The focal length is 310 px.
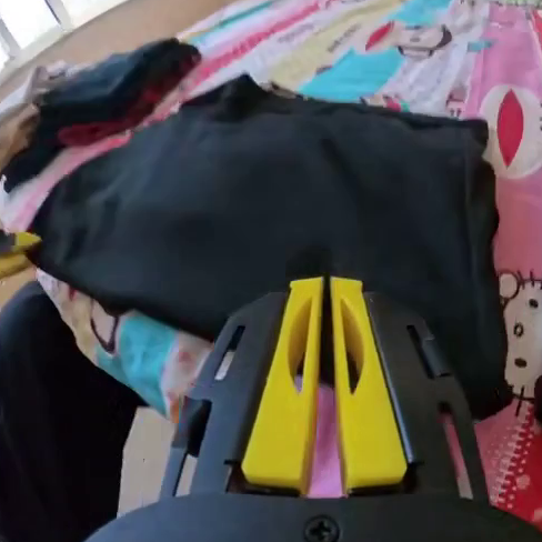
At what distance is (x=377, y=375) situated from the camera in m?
0.074

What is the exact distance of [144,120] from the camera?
1.743 ft

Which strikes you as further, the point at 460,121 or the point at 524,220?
the point at 460,121

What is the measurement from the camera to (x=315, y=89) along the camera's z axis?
385 millimetres

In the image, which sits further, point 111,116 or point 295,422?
point 111,116

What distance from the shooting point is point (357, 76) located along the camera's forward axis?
1.276ft

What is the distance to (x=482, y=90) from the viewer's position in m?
0.291

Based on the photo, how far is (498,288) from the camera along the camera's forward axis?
0.491 ft

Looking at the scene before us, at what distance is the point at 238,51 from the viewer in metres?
0.597

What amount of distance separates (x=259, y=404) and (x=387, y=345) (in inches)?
1.53

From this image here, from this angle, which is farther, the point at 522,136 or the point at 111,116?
the point at 111,116

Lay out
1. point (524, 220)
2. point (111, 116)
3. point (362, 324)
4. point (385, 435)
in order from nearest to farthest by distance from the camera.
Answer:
point (385, 435), point (362, 324), point (524, 220), point (111, 116)

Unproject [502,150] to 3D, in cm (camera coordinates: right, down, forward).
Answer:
(20.8, -11.7, 22.4)

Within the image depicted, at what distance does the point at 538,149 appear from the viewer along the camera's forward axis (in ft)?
0.687

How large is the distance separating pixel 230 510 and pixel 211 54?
84.4 cm

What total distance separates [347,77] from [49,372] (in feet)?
1.757

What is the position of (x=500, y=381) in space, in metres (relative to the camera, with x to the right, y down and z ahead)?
(0.113, 0.054, 0.121)

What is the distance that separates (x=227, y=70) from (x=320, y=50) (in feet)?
0.577

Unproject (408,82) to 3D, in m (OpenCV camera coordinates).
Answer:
(0.173, -0.256, 0.349)

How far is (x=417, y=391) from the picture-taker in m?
0.068

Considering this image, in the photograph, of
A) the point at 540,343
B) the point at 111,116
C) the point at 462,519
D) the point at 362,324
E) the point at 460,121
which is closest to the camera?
the point at 462,519

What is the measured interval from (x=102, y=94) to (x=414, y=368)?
2.144ft

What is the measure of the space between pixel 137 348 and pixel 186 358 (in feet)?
0.162
